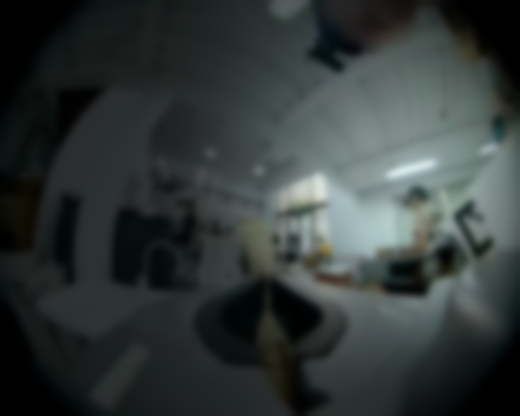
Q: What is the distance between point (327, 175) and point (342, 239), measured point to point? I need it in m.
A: I'd say 2.62 m.
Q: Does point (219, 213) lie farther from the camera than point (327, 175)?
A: yes
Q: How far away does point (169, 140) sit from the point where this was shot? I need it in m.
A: Roughly 4.76 m from the viewpoint.
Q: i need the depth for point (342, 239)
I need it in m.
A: 3.75 m.
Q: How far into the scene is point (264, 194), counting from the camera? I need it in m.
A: Estimated at 7.72 m.
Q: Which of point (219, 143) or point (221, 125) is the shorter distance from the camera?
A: Point (221, 125), I think.
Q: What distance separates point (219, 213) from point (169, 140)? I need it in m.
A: About 4.54 m apart.
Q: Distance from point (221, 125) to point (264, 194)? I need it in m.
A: That's roughly 4.55 m.
